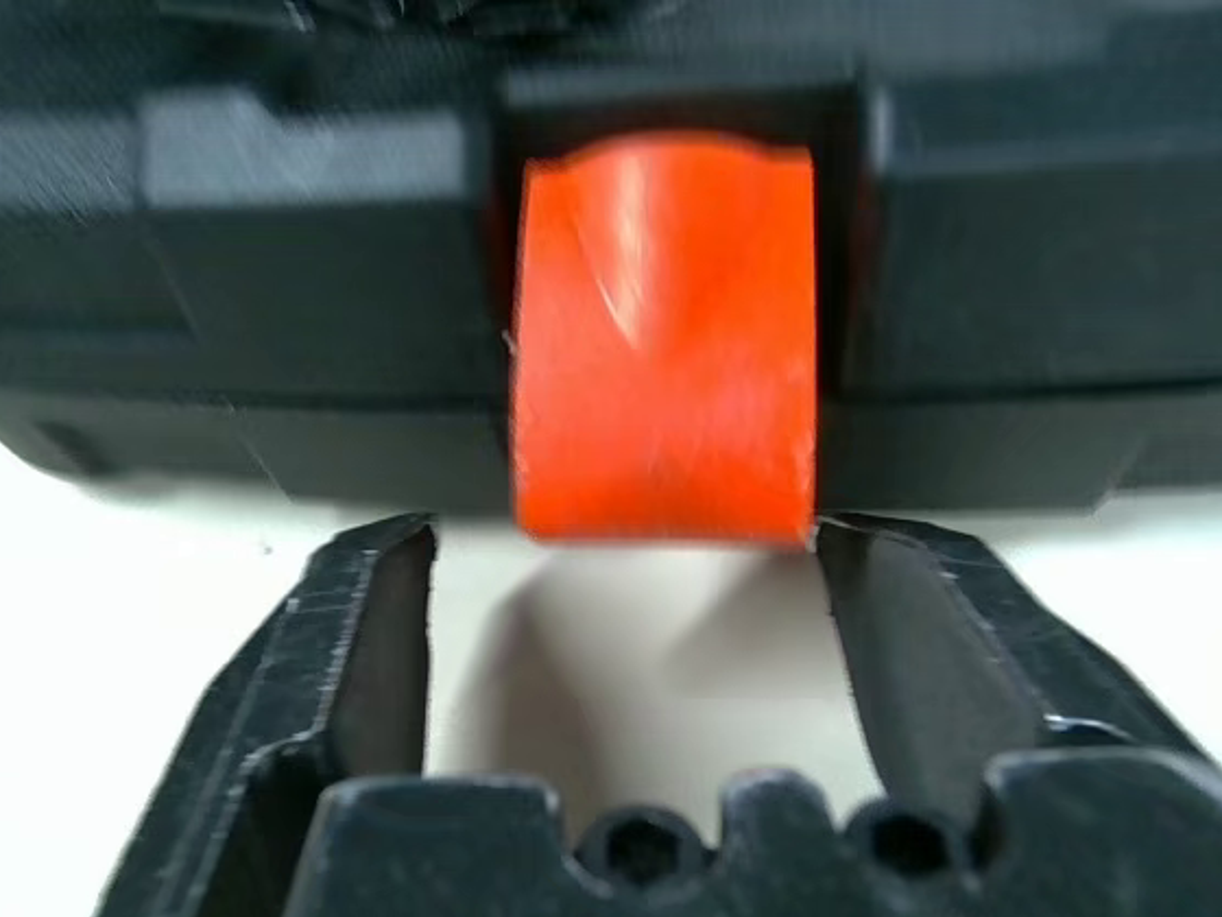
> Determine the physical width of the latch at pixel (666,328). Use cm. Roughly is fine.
3cm
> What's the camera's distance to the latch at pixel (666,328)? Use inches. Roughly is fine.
3in
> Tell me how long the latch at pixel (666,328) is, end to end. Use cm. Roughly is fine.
4cm
